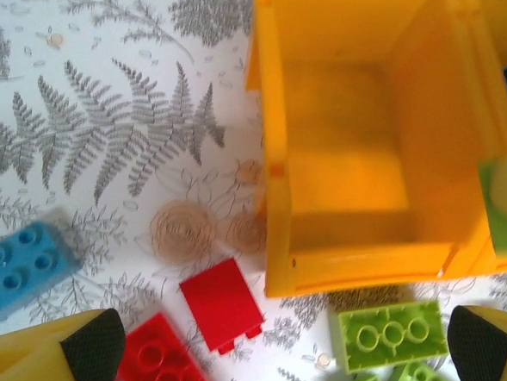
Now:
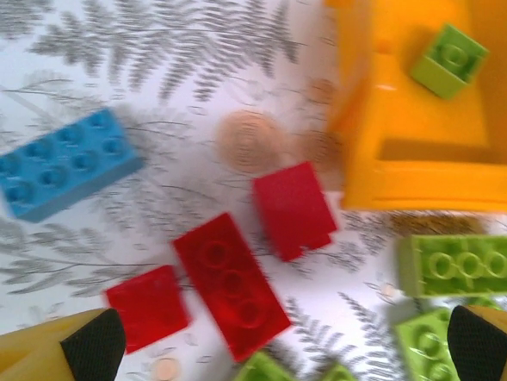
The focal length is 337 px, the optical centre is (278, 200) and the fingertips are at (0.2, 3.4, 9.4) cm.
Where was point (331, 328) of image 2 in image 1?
out of view
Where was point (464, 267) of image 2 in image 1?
[387, 337]
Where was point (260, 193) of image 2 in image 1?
[188, 293]
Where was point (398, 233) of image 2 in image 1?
[331, 302]
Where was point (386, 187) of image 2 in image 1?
[305, 276]
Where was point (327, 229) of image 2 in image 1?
[255, 322]
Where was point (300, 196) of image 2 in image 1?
[227, 291]
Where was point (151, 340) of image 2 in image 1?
out of view
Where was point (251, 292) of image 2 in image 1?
out of view
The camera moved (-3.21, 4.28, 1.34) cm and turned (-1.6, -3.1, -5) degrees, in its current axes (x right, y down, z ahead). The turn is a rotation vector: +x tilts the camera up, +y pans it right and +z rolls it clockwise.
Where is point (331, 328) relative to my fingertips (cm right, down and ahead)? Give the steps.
Same point in image 1: out of view, so can't triangulate
Depth ≈ 18.2 cm
Right of the camera = (x − centre x) × depth ÷ focal length = (331 − 278) × 18.2 ÷ 337 = 2.9 cm
Down from the camera = (y − centre y) × depth ÷ focal length = (328 − 200) × 18.2 ÷ 337 = 6.9 cm
Offset = (right, down, depth) − fingertips = (2.9, 6.9, 18.2) − (0.2, 3.4, 9.4) = (2.7, 3.5, 8.8) cm
Would the fingertips close on that exact spot? no
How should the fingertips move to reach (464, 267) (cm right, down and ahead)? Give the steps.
Same point in image 1: (387, 337)
Lens distortion: small
Corrected for the turn = (387, 337) rotated by (1.6, 3.1, 5) degrees = (394, 338)
Disparity in y = 338 − 267 = 71 px
Pixels from centre = 338 − 200 = 138 px
Depth = (focal length × move down − pixels from centre × move ahead) ÷ disparity = (337 × 4.28 − 138 × 1.34) ÷ 71 = (1442.36 − 184.92) ÷ 71 = 1257.44 ÷ 71 = 17.7 cm
Right of the camera ≈ 9.9 cm
Down from the camera ≈ 3.6 cm
Offset = (right, down, depth) − fingertips = (9.9, 3.6, 17.7) − (0.2, 3.4, 9.4) = (9.7, 0.2, 8.3) cm
Would the fingertips close on that exact spot? no
